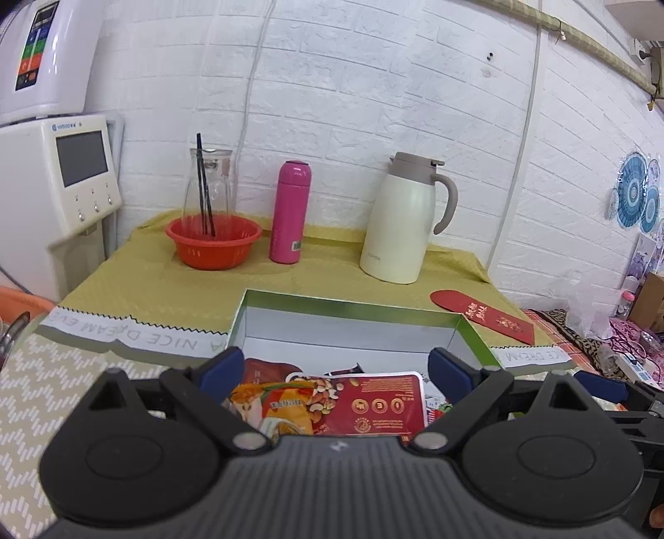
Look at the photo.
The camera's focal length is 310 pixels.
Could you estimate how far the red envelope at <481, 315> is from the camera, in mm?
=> 552 mm
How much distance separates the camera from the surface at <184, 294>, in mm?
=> 428 mm
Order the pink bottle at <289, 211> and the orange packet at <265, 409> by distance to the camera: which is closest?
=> the orange packet
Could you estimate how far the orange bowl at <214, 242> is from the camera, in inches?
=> 18.6 in
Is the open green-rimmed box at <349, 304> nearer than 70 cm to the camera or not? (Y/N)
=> Y
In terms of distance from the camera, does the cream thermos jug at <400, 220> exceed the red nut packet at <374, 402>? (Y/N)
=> Y
